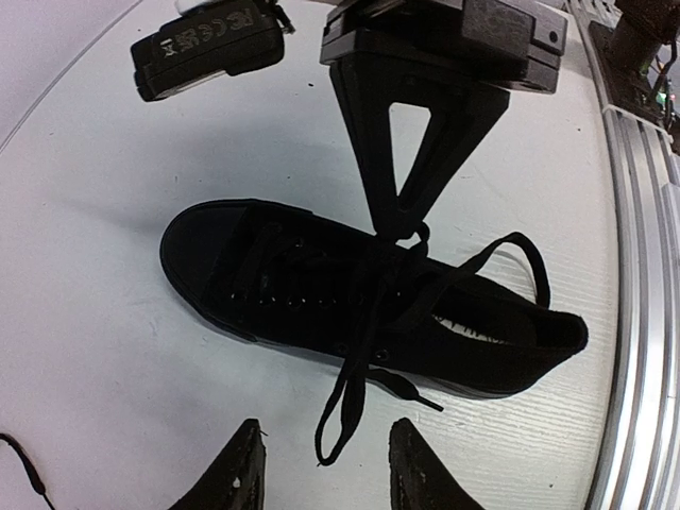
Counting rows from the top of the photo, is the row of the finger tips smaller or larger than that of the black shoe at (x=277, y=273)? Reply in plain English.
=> The row number is larger for the finger tips.
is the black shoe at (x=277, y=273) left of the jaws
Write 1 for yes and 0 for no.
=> 1
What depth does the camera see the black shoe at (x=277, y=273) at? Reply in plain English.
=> The camera sees the black shoe at (x=277, y=273) at a depth of 19.3 centimeters.
